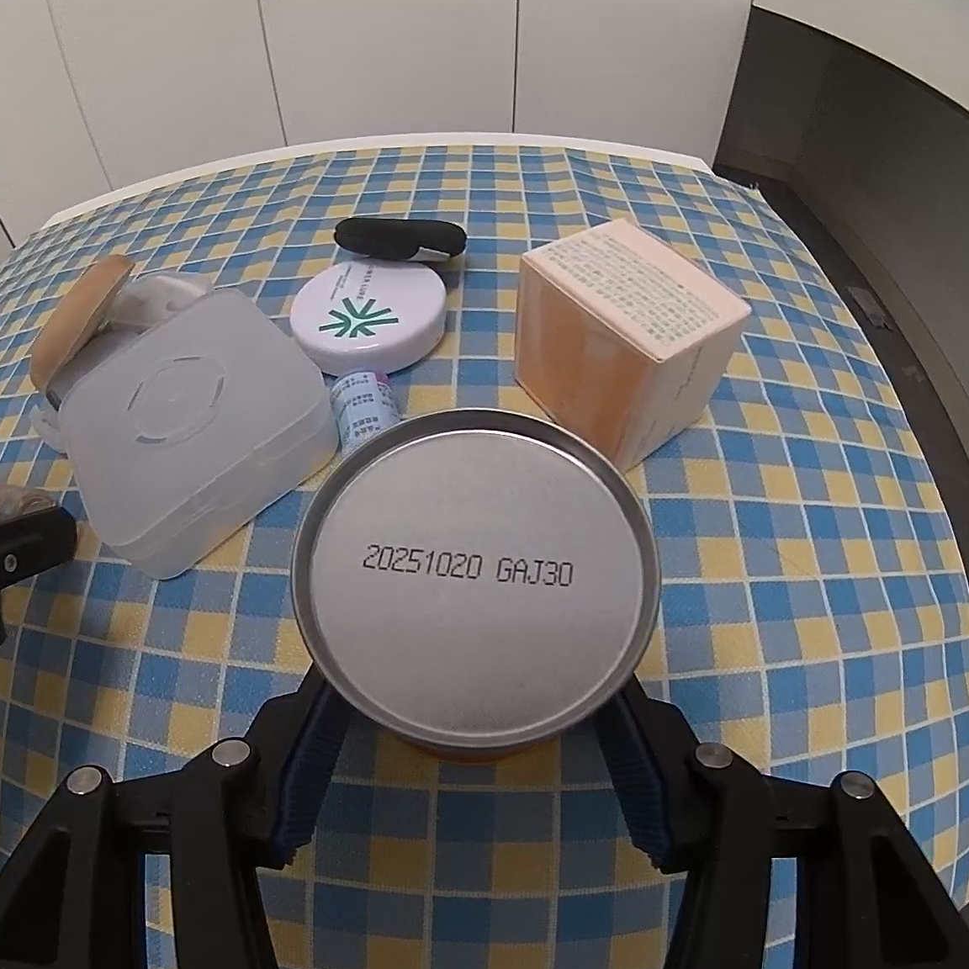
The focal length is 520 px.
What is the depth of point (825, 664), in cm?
12.5
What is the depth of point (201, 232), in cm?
23.1
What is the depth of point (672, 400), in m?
0.130
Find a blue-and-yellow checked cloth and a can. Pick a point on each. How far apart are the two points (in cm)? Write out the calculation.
Blue-and-yellow checked cloth: pixel (462, 914), depth: about 10.0 cm
Can: pixel (475, 572), depth: about 7.9 cm
Gap in the image plane: about 8.6 cm
Depth gap = 10.0 - 7.9 = 2.1 cm
Distance = sqrt(gap in the image plane^2 + depth gap^2) = sqrt(8.6^2 + 2.1^2) = 8.9 cm
